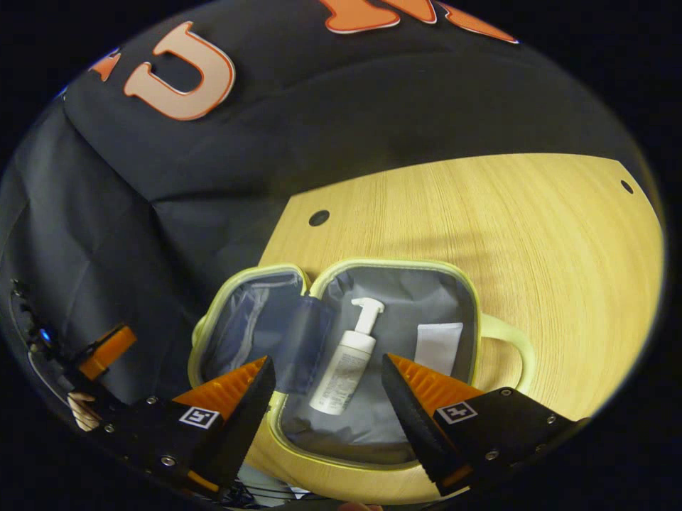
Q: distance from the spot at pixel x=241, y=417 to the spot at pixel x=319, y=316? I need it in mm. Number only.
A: 231
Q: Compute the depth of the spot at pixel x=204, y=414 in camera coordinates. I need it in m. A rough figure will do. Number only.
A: 0.06
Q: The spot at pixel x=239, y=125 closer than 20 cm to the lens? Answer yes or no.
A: No
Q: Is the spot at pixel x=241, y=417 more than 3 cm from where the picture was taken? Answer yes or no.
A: Yes
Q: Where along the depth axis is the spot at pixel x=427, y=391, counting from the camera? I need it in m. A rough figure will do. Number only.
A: 0.09
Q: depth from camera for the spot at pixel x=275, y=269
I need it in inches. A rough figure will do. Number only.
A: 15
